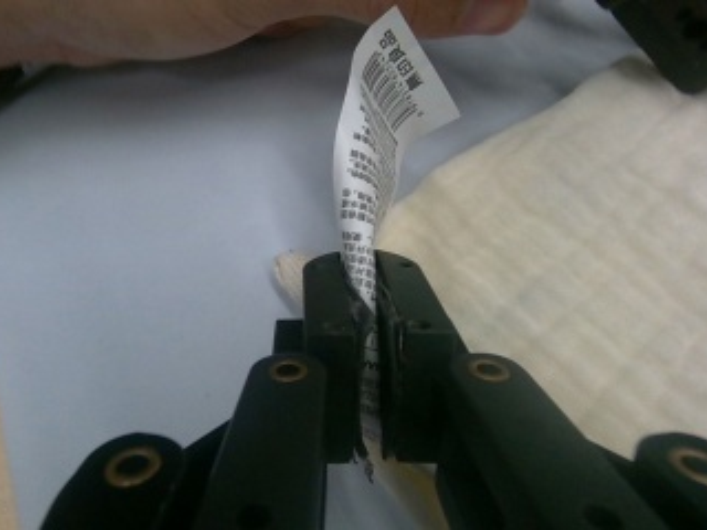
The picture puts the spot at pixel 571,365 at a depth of 110 mm.
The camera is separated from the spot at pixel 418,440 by 79 mm.
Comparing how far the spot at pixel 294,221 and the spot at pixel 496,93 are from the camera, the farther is the spot at pixel 496,93.
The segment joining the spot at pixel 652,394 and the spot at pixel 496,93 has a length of 90 mm.
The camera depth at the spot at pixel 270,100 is 147 mm.
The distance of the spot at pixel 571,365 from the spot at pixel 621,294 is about 22 mm.
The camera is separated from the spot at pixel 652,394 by 108 mm.
